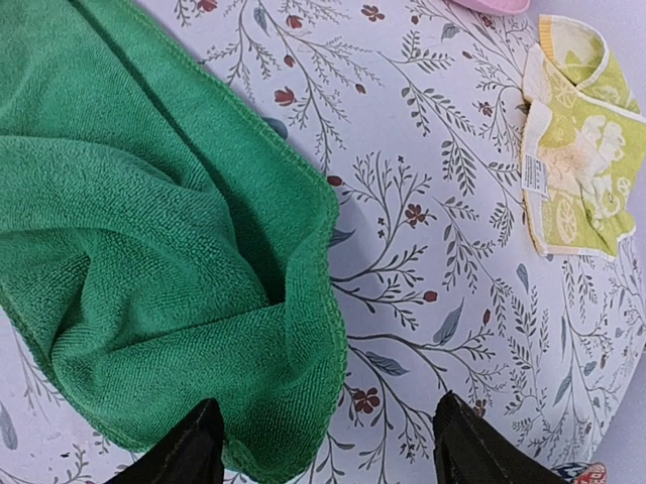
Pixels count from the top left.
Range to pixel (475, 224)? I'd estimate 8.1 in.
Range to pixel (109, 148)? I'd estimate 4.2 in.
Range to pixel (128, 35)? I'd estimate 5.5 in.
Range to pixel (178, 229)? I'd estimate 4.4 in.
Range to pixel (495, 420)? I'd estimate 7.9 in.
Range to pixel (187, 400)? I'd estimate 4.9 in.
